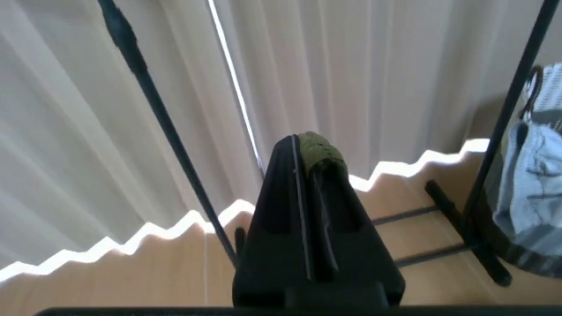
(1) Has point <420, 114> got more than 500 mm of space between it and the camera? Yes or no?
Solution: yes
(2) Has point <468, 124> got more than 520 mm of space between it and the camera? Yes or no?
Solution: yes
(3) Has point <513, 84> got more than 300 mm of space between it and the camera? Yes or no?
Solution: yes
(4) Has point <417, 146> got more than 1600 mm of space between it and the camera? Yes or no?
Solution: no
(5) Has point <423, 139> got more than 2500 mm of space between it and the camera? Yes or no?
Solution: no
(6) Has point <391, 122> got more than 1600 mm of space between it and the camera? Yes or no?
Solution: no
(7) Can you tell how far point <175, 95> is from the camera in millimeters?
Solution: about 769 mm
(8) For the log: distance between point <513, 84> and point <391, 122> in millimeters?
Solution: about 397 mm
